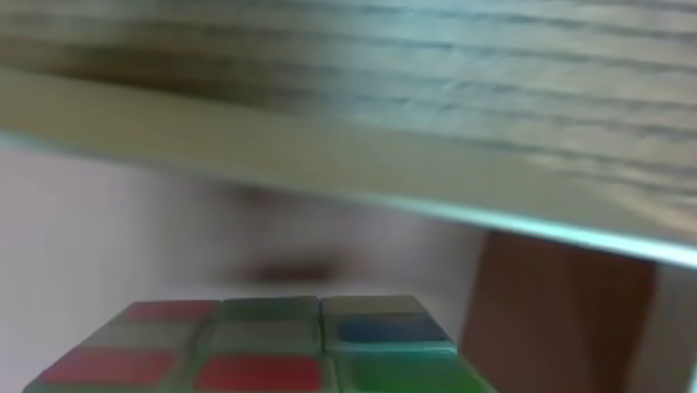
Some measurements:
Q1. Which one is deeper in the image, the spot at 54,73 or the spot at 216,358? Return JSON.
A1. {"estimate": "spot at 54,73"}

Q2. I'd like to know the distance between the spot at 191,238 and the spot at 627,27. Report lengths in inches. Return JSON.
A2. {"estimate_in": 4.7}

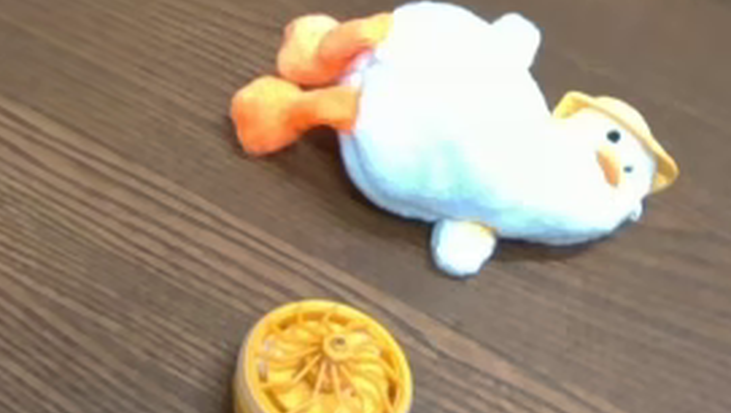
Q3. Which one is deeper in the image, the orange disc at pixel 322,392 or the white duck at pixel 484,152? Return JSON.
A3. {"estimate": "white duck"}

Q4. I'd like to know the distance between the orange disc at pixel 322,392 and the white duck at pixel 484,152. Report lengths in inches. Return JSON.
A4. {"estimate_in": 4.3}

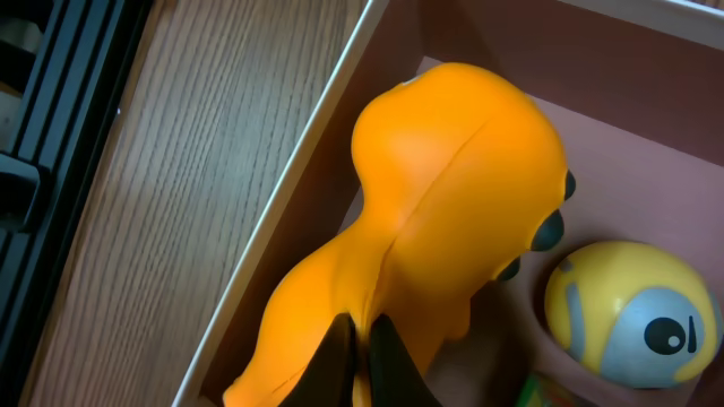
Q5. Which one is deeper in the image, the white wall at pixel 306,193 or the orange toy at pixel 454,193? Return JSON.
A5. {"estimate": "white wall"}

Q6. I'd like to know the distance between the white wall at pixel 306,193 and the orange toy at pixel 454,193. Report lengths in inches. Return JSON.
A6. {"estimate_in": 3.0}

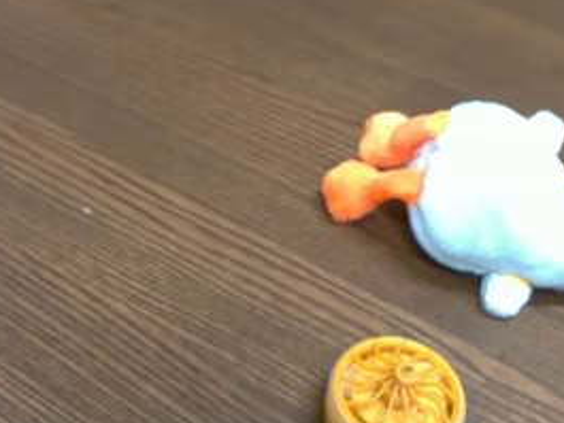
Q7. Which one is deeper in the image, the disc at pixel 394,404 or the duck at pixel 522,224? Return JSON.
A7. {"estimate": "duck"}

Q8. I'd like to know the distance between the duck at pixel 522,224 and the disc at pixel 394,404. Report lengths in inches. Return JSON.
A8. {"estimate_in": 4.2}

